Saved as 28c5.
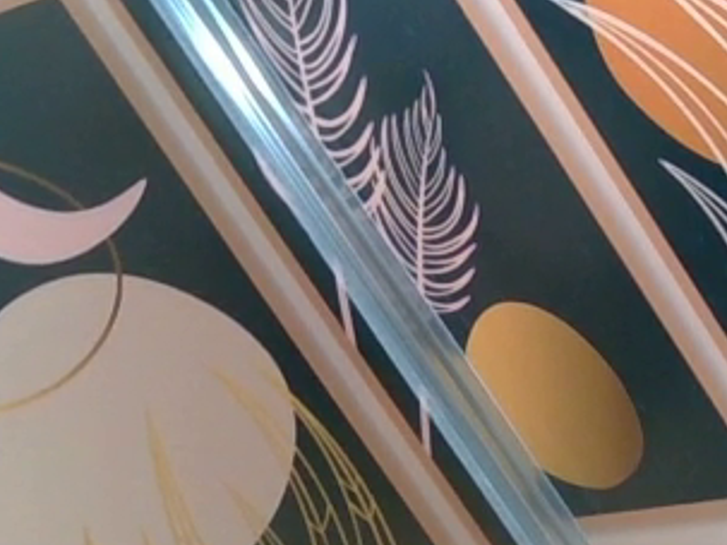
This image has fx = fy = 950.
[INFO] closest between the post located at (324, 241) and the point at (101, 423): the point at (101, 423)
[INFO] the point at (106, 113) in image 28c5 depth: 77.3cm
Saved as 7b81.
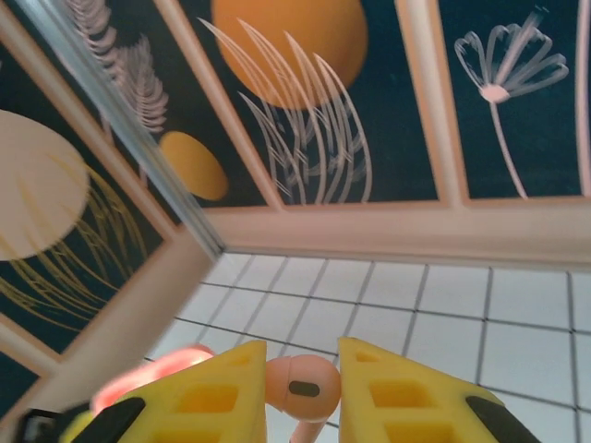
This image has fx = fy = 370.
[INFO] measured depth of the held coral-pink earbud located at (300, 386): 8.6cm
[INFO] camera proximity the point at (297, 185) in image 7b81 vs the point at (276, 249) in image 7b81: the point at (297, 185) in image 7b81
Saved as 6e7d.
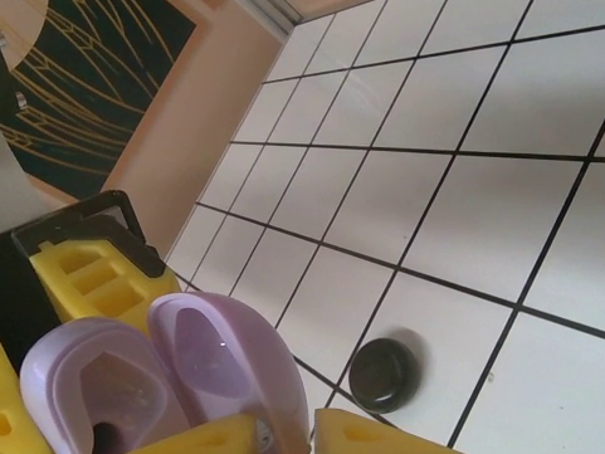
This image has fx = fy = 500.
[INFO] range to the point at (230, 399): 9.0cm
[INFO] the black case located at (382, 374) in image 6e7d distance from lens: 32.0cm
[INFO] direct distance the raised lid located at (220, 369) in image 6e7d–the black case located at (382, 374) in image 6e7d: 24.7cm
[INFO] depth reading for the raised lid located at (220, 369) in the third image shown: 9.2cm
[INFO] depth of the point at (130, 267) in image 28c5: 74.7cm
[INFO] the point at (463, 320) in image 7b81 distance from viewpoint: 53.3cm
